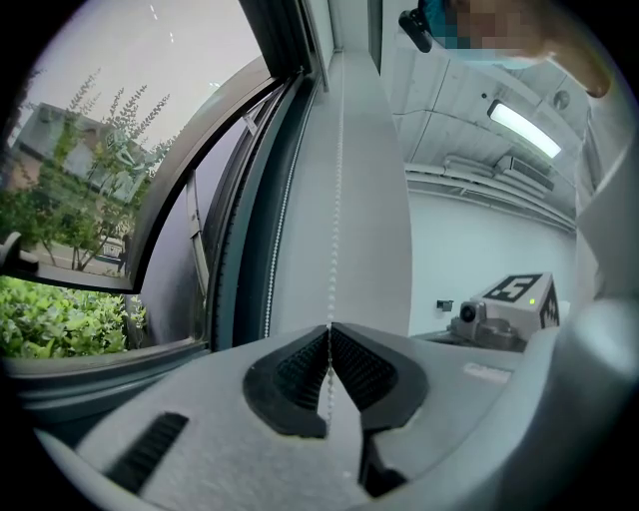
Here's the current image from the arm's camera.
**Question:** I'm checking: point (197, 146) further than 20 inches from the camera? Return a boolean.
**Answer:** false

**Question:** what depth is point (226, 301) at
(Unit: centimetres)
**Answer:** ~18.6 centimetres

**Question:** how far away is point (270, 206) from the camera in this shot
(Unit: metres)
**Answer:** ~0.247 metres

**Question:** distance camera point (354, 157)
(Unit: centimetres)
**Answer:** ~27.6 centimetres

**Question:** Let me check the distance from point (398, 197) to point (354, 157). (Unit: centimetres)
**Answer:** ~12.5 centimetres

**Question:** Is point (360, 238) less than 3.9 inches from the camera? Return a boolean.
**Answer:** false

